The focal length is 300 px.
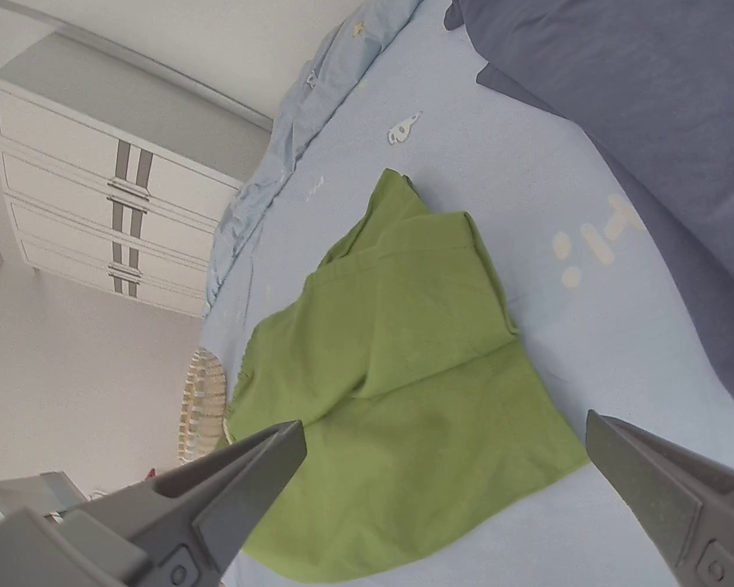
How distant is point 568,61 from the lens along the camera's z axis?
13.5 cm

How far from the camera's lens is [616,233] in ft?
0.353

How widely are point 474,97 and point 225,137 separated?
5.280ft

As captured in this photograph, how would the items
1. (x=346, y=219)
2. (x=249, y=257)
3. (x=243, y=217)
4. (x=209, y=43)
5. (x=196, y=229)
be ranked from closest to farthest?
(x=346, y=219) < (x=249, y=257) < (x=243, y=217) < (x=209, y=43) < (x=196, y=229)

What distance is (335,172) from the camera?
44.3 centimetres

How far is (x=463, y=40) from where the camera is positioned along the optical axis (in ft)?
0.869

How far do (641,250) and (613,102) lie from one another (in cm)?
8.4

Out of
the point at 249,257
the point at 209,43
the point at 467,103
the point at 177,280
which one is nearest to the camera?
the point at 467,103

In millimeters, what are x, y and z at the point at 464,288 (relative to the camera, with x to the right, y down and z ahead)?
(41, -2, 123)

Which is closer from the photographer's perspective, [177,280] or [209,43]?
[209,43]

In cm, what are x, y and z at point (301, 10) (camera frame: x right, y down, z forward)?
(-38.9, -131.0, 110.9)

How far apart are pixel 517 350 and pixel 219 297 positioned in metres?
1.187

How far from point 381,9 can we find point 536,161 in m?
0.547

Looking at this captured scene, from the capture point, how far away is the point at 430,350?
0.502ft

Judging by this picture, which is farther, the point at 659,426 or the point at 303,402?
the point at 303,402

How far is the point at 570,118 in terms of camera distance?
0.129 m

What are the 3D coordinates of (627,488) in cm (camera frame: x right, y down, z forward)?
(6.3, 5.3, 5.1)

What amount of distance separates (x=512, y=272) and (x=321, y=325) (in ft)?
0.558

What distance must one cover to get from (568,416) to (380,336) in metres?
0.104

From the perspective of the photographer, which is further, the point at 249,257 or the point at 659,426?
the point at 249,257

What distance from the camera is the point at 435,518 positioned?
14.6cm

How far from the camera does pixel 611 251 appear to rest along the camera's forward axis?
108mm

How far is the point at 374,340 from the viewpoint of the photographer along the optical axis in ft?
0.573
